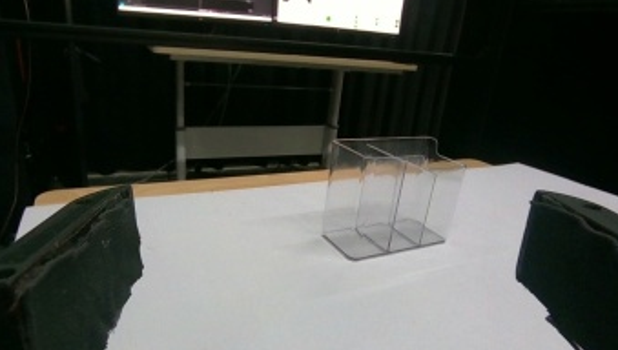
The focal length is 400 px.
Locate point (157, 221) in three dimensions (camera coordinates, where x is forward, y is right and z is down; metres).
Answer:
(0.404, -0.158, 0.049)

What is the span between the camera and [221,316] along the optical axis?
0.914 feet

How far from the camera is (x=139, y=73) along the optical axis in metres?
1.92

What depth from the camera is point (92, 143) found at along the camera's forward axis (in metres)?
1.93

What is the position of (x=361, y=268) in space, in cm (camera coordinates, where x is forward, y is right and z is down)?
(36.1, 4.8, 8.6)

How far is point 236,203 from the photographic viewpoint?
0.47 metres

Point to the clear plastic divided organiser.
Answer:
[394, 194]

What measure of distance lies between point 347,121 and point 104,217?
251.3cm

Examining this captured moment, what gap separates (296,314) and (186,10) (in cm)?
156.5

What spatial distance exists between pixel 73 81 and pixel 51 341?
151.2 centimetres

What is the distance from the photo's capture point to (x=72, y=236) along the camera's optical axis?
67 mm

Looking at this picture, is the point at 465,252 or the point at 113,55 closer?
the point at 465,252

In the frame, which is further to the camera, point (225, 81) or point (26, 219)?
point (225, 81)

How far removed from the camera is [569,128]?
137.4cm

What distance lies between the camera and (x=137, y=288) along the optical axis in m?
0.29

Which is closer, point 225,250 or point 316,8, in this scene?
point 225,250

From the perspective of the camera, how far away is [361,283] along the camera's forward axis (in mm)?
338

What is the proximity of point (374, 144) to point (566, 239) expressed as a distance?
33.0 cm
